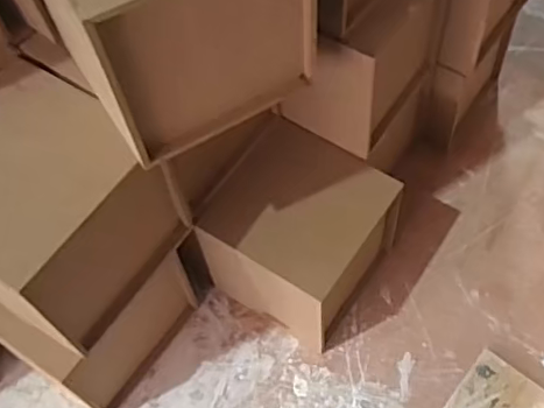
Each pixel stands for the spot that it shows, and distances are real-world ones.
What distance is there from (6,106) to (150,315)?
0.205m

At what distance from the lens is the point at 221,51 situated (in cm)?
32.8

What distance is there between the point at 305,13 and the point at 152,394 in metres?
0.336

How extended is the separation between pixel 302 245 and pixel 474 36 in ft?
0.682

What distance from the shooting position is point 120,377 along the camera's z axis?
0.519 metres

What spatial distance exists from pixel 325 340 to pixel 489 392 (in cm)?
13.7

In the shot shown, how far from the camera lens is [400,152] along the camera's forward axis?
23.94 inches

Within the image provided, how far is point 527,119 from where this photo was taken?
0.625 meters

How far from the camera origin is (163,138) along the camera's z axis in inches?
13.70

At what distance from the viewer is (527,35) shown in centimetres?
68.0

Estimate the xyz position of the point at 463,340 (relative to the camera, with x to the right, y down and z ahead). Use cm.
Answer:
(15.9, 11.3, 52.2)

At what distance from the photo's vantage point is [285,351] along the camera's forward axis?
0.534 meters

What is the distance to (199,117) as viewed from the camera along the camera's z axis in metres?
0.354

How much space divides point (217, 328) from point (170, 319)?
39mm

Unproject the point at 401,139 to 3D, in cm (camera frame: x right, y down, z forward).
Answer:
(12.1, -6.0, 59.1)

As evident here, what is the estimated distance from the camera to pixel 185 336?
0.547 metres

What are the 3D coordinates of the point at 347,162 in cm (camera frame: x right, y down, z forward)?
(5.9, -3.2, 49.4)
